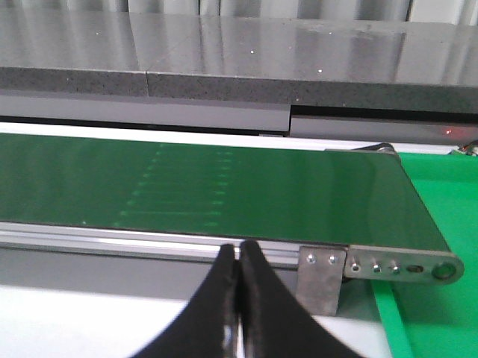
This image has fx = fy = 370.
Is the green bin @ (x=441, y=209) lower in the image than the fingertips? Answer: no
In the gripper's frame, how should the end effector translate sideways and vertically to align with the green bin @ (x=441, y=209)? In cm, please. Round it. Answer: 23 to the right, then 12 down
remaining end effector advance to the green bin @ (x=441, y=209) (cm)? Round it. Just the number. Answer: 28
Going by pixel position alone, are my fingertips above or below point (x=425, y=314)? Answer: above
